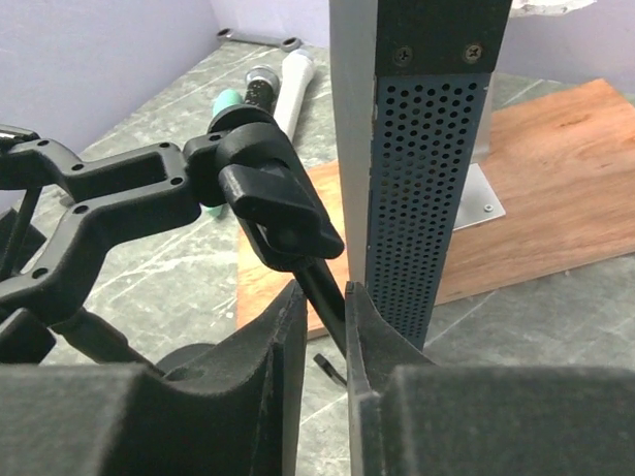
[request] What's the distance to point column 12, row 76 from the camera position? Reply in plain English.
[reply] Point column 12, row 76 sits 72.1cm from the camera.
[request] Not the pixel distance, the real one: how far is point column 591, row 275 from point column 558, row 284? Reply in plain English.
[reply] Measured in 3D, the distance from point column 591, row 275 to point column 558, row 284 is 2.8cm.
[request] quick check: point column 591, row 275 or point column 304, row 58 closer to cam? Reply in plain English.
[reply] Of point column 591, row 275 and point column 304, row 58, the one in front from the camera's view is point column 591, row 275.
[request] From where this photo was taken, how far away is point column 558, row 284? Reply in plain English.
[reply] The camera sees point column 558, row 284 at a depth of 36.1cm.
